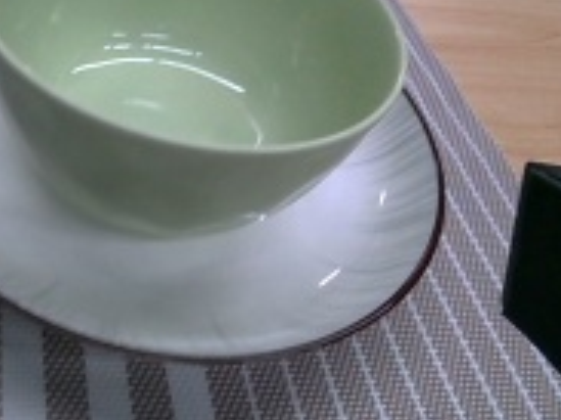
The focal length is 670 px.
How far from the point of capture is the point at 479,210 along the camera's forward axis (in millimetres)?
276

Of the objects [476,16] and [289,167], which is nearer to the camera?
[289,167]

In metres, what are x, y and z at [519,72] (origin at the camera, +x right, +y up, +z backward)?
(0.118, 0.070, -0.353)

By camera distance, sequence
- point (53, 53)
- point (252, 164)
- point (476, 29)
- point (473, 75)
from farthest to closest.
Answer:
point (476, 29)
point (473, 75)
point (53, 53)
point (252, 164)

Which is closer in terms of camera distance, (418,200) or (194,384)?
(194,384)

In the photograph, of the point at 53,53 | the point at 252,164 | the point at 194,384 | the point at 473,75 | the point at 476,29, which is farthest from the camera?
the point at 476,29

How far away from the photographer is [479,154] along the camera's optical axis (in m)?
0.298

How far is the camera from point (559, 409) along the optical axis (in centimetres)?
22.8

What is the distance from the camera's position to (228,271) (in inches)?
8.29

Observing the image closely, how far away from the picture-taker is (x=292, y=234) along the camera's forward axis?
0.228m

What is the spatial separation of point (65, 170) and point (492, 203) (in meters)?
0.178

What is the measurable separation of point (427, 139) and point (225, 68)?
76 millimetres

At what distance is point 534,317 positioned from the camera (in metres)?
0.102

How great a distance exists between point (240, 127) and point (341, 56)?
4.6 cm

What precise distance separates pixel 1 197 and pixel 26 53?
4.7 cm

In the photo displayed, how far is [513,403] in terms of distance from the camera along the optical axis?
0.732 feet

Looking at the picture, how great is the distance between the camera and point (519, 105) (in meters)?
0.334

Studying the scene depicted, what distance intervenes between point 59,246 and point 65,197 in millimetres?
17

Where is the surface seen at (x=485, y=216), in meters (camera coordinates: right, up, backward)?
(0.077, -0.002, -0.274)

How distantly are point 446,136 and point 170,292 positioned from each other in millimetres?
155

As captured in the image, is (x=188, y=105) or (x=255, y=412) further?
(x=188, y=105)

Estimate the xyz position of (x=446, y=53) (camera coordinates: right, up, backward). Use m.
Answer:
(0.081, 0.079, -0.345)

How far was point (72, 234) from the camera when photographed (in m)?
0.199
